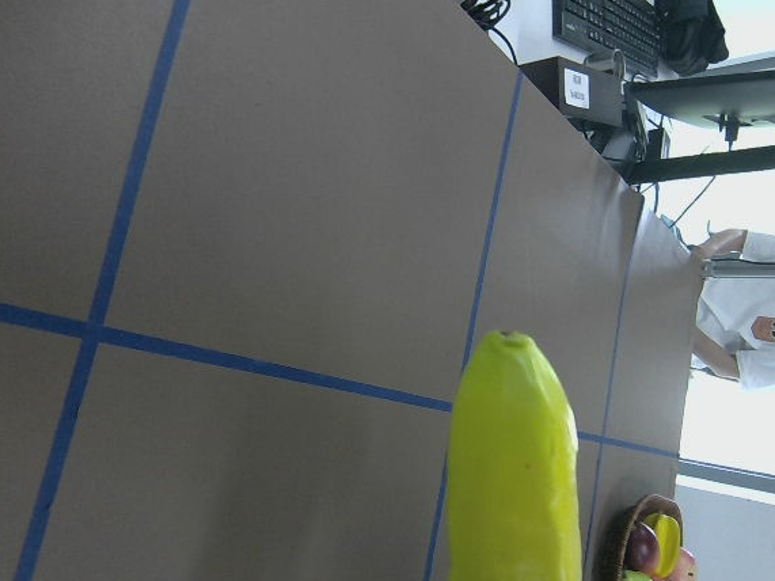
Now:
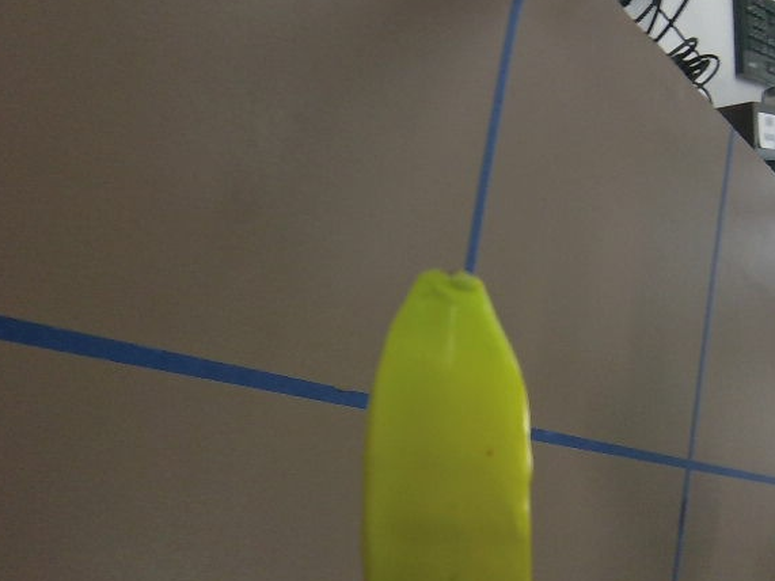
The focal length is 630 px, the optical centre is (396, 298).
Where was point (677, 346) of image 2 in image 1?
[451, 287]
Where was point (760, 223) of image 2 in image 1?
[557, 176]
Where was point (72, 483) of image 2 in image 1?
out of view
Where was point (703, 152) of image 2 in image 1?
[488, 92]
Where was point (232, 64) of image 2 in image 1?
out of view
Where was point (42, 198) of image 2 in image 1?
out of view
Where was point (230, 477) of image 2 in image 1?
out of view
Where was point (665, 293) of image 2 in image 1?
[436, 231]
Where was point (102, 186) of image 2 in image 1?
out of view
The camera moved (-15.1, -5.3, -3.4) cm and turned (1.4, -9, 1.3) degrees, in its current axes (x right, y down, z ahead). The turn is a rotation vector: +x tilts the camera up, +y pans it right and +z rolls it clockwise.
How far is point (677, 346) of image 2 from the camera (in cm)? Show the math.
In image 1: (451, 287)
Lens distortion: small
With the camera's turn undone = (451, 287) rotated by (-1.4, 9, -1.3) degrees = (553, 300)
Parallax in x = 553 − 677 = -124 px
Pixels from centre = 553 − 396 = 157 px
Depth = (focal length × move right − pixels from centre × move ahead) / parallax = (630 × (-15.1) − 157 × (-3.4)) / (-124) = (-9513 − (-533.8)) / (-124) = -8979.2 / (-124) = 72.4 cm
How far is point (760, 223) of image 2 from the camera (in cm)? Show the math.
In image 1: (557, 176)
Lens distortion: small
With the camera's turn undone = (557, 176) rotated by (-1.4, 9, -1.3) degrees = (664, 181)
Parallax in x = 664 − 760 = -96 px
Pixels from centre = 664 − 396 = 268 px
Depth = (focal length × move right − pixels from centre × move ahead) / parallax = (630 × (-15.1) − 268 × (-3.4)) / (-96) = (-9513 − (-911.2)) / (-96) = -8601.8 / (-96) = 89.6 cm
